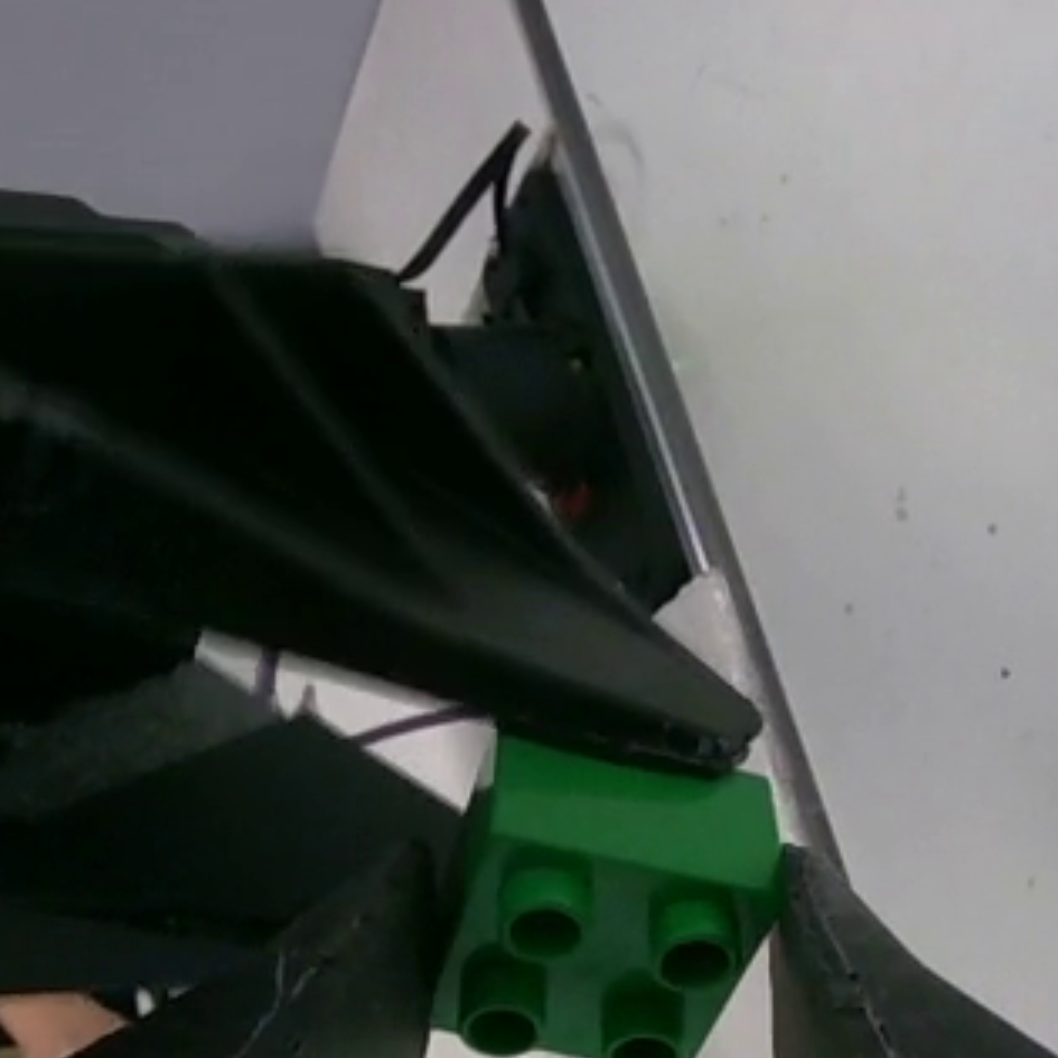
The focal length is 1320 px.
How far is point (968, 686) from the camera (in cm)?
36.9
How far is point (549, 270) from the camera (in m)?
0.536
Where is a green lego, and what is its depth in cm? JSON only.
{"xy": [619, 895], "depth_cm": 13.4}
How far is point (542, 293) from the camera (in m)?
0.541
